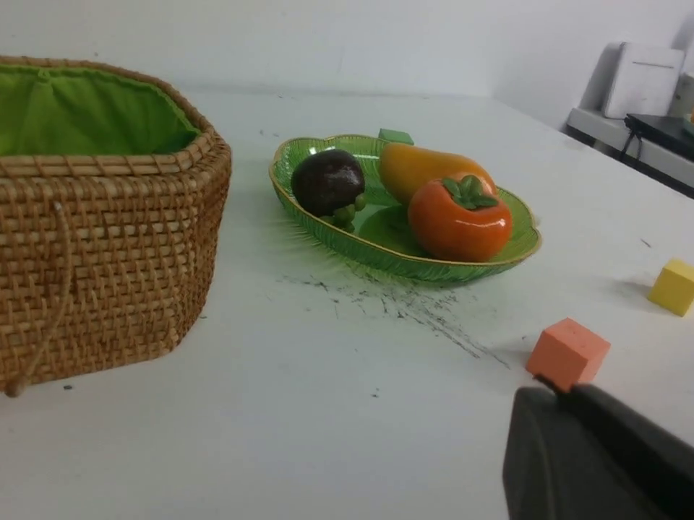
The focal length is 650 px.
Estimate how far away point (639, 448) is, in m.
0.094
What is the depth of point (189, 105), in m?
0.397
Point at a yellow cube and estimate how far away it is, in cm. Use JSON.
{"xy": [678, 284], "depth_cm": 58.3}
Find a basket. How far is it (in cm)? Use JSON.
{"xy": [26, 262], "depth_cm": 30.0}
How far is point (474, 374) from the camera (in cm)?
45.7
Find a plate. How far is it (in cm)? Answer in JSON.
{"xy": [389, 253], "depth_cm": 49.1}
